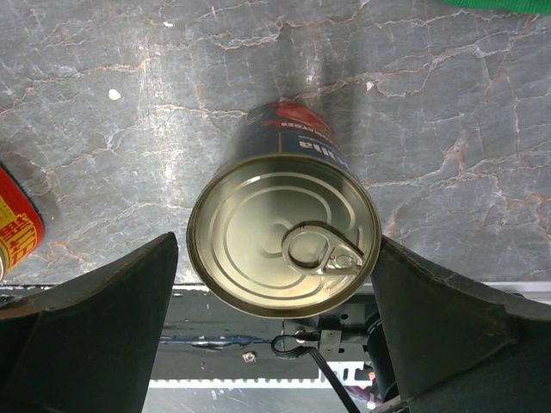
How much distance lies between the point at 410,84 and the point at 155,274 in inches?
7.09

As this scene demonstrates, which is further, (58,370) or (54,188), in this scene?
(54,188)

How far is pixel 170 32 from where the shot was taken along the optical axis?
0.631 feet

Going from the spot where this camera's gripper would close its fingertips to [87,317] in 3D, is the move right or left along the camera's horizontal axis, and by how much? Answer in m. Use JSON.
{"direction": "left", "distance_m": 0.043}

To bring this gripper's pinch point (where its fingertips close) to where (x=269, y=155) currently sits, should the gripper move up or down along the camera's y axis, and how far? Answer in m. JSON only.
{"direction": "up", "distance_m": 0.035}

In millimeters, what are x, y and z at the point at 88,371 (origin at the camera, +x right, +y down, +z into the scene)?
(-45, 39, 79)

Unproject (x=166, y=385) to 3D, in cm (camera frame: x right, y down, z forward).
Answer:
(-10.8, 17.6, 33.0)

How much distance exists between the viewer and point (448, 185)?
23.3 centimetres

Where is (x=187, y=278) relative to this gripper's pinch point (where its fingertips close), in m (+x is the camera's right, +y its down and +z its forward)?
(-0.070, 0.041, 0.124)

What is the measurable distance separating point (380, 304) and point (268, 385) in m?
0.243

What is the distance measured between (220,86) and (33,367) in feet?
0.584

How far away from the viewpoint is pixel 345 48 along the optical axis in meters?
0.195

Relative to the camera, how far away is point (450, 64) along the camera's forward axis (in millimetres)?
198

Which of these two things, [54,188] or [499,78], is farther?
[54,188]

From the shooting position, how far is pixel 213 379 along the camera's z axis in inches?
12.82

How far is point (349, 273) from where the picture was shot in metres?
0.137

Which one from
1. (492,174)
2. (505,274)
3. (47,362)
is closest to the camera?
(47,362)

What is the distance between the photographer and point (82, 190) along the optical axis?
9.40 inches

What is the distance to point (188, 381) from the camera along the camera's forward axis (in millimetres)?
327

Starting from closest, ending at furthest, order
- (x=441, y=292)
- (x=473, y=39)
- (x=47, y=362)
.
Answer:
(x=47, y=362), (x=441, y=292), (x=473, y=39)

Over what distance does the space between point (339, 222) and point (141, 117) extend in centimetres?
15.4

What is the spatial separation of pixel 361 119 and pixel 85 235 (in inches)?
8.61

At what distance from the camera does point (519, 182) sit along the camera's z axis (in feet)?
0.760

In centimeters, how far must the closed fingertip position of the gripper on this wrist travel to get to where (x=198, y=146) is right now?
10.5

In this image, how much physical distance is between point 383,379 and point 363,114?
18.5cm

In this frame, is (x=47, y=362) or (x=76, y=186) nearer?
(x=47, y=362)

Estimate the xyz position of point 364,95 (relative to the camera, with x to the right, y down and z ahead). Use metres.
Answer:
(0.055, -0.069, 0.207)
